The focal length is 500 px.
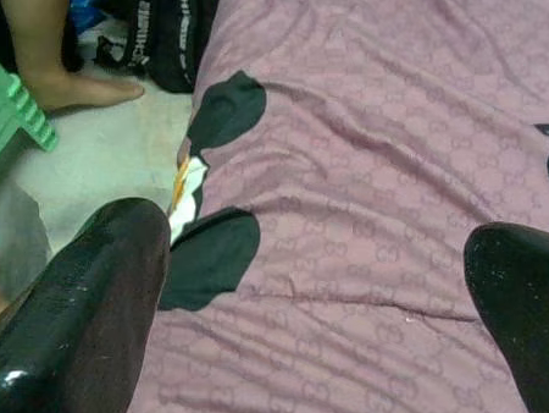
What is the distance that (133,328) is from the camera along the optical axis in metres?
0.083

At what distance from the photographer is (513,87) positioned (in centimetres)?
41.2

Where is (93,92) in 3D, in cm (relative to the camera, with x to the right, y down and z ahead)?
(-37.2, -23.5, 102.1)

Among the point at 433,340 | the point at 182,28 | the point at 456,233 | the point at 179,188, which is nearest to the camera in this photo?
the point at 433,340

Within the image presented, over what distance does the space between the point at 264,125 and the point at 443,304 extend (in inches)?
8.27

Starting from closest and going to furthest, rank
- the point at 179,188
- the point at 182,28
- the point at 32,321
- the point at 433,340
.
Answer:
the point at 32,321
the point at 433,340
the point at 179,188
the point at 182,28

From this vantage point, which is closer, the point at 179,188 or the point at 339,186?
the point at 339,186

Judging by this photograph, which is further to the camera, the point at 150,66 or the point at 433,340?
the point at 150,66

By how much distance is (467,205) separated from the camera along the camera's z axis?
0.346 metres

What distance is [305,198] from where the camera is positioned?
356mm

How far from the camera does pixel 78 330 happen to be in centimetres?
6.3

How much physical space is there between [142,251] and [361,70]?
1.300ft

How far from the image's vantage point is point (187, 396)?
0.903 feet

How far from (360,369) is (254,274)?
3.73 inches

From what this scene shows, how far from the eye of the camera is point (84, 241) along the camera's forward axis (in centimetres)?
7.7

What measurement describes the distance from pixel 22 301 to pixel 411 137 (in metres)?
0.363

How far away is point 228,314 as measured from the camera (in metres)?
0.312

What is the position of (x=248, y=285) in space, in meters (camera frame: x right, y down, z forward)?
(-0.017, 0.052, 0.325)

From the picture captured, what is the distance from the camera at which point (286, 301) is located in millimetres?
312

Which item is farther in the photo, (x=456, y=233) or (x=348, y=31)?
(x=348, y=31)

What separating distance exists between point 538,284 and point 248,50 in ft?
1.480

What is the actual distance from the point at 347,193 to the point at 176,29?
745mm

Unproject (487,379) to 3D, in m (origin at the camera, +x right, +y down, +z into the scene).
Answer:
(0.118, 0.096, 0.269)
